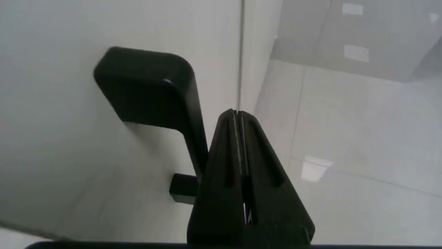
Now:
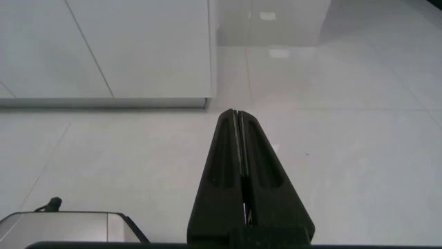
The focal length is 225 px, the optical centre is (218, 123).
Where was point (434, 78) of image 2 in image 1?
out of view
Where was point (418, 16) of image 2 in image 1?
out of view
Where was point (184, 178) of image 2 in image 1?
hidden
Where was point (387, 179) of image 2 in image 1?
out of view
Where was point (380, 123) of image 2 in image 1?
out of view
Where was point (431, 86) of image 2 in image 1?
out of view
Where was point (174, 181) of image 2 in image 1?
hidden
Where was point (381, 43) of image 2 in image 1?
out of view
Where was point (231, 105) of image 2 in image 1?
hidden
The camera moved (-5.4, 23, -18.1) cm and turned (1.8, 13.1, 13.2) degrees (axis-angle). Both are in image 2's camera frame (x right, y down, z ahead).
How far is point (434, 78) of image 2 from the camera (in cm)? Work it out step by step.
Same point in image 1: out of view, so can't triangulate
Depth by eye ~ 110.9 cm
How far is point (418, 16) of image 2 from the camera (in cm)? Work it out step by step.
Same point in image 1: out of view, so can't triangulate
Depth by eye ~ 149.8 cm
